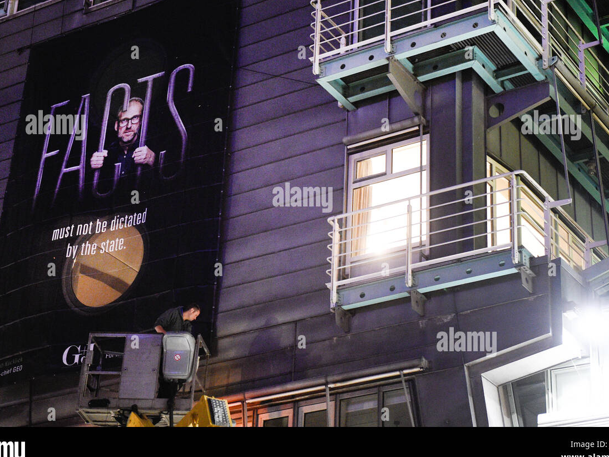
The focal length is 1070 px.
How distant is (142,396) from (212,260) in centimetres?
258

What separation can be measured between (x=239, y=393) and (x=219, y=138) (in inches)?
153

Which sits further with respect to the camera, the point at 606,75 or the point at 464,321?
the point at 606,75

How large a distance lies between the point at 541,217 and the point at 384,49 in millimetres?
3165

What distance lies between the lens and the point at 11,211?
56.2ft

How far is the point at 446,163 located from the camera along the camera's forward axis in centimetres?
1286

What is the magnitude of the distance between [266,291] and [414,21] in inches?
160

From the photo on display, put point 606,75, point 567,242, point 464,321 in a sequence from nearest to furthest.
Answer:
1. point 464,321
2. point 567,242
3. point 606,75

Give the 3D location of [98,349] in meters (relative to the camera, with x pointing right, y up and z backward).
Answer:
(-2.80, -1.63, -14.44)

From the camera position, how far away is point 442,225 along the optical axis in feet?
41.6

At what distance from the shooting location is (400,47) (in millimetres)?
13149

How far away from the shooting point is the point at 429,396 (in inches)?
472

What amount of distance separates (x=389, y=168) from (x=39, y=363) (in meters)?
5.82

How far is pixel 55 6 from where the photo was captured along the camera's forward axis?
61.5 ft

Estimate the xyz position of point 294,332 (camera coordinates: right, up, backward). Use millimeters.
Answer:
(-126, -1313, -13459)

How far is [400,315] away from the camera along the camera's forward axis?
41.0 feet

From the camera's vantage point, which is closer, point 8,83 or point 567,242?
point 567,242

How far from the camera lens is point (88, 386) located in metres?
13.8

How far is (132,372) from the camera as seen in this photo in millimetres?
12652

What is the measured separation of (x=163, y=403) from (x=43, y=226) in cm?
513

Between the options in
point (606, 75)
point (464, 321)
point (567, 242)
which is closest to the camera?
point (464, 321)

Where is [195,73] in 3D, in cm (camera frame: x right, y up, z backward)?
(-165, 235, -1611)
